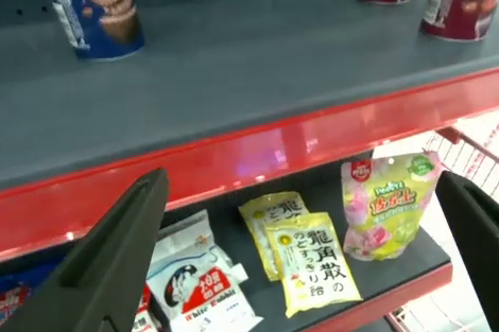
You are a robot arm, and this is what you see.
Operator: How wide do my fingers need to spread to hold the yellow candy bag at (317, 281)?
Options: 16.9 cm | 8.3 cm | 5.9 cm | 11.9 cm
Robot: 11.9 cm
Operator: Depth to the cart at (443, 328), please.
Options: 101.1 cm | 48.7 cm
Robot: 101.1 cm
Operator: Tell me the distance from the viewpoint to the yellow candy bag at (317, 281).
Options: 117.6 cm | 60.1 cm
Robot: 60.1 cm
